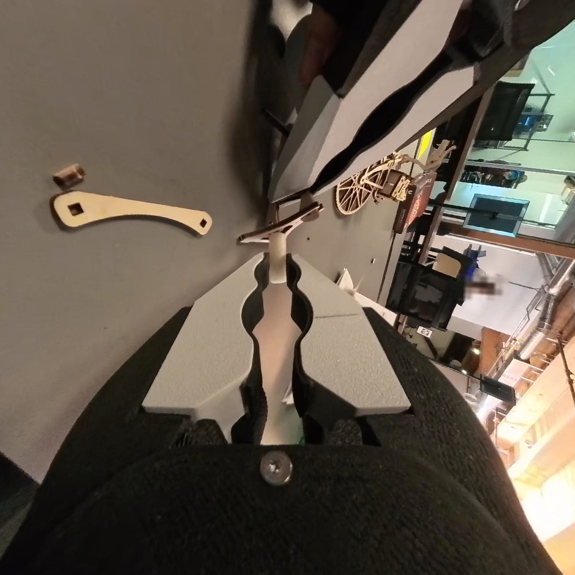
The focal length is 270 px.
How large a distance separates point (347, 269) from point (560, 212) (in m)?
6.795

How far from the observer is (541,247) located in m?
4.180

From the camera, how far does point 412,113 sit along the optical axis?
0.392ft

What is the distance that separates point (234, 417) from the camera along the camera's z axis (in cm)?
7.3

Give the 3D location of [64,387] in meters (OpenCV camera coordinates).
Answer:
(-0.076, 0.034, 0.090)

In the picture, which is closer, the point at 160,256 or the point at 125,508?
the point at 125,508

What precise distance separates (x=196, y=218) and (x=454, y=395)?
4.14 inches

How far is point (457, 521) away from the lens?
1.80 inches

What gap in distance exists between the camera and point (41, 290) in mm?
75

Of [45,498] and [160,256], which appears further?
[160,256]

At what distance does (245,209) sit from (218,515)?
12.3 cm

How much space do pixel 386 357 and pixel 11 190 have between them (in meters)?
0.106

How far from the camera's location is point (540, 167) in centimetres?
480.1

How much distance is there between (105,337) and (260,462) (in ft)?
0.254

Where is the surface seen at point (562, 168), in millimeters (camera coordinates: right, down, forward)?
(4642, -2035, 4691)

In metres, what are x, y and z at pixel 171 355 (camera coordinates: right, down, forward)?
(-0.034, 0.019, 0.077)

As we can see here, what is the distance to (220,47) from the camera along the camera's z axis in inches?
3.82

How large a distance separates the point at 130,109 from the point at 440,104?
12.8cm

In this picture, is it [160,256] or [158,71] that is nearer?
[158,71]

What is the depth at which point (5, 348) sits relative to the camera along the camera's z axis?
73 millimetres

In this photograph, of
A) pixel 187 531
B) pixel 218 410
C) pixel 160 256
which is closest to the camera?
pixel 187 531

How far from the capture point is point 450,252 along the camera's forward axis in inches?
99.71

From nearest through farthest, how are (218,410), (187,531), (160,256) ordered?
(187,531)
(218,410)
(160,256)
